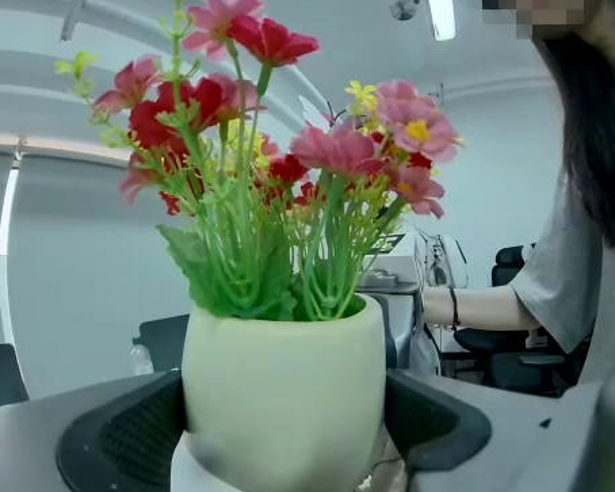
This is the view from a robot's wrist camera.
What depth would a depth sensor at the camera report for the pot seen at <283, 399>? 5.4 cm from the camera.
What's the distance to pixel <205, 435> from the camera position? 5.5 cm, roughly.
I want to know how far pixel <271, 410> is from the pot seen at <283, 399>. About 0.6 cm.
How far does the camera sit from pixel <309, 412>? Close to 5.4 cm.
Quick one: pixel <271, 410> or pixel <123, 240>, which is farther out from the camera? Pixel <123, 240> is the farther one.
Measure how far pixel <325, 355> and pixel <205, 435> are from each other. 6.2 cm
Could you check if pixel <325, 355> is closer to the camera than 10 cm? yes
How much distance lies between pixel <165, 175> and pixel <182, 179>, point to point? Estimated: 0.7 cm.
